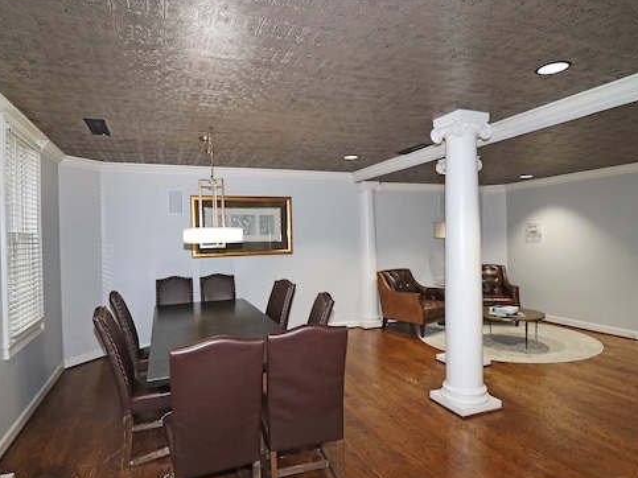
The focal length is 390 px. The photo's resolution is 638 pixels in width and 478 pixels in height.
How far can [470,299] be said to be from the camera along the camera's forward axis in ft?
10.3

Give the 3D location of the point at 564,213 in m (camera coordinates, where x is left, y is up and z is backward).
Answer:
(-3.81, 0.40, -5.93)

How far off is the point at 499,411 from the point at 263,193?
3.89m

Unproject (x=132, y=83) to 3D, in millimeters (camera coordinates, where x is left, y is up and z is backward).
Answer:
(1151, 959, -2421)

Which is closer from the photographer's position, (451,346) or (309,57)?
(309,57)

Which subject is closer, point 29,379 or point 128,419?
point 128,419

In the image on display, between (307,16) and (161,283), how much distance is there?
151 inches

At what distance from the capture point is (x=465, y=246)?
122 inches

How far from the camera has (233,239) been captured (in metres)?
3.21

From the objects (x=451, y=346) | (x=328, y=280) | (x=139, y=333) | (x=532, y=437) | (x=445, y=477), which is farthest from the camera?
(x=328, y=280)

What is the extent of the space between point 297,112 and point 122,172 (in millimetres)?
2966

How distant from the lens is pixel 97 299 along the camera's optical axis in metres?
4.70

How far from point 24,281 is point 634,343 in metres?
6.81

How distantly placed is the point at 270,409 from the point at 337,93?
1999mm

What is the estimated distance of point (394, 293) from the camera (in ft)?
18.6

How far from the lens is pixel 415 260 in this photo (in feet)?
21.6

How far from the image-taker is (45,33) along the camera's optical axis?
6.02 feet

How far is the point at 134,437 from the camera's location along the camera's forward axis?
9.46 ft

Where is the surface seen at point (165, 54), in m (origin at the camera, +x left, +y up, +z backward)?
(0.80, 0.97, -2.05)

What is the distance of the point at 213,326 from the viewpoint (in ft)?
10.2

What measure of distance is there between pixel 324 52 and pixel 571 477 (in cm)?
281

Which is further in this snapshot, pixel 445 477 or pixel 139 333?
pixel 139 333

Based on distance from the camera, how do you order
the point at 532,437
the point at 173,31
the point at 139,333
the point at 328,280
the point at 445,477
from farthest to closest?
the point at 328,280, the point at 139,333, the point at 532,437, the point at 445,477, the point at 173,31
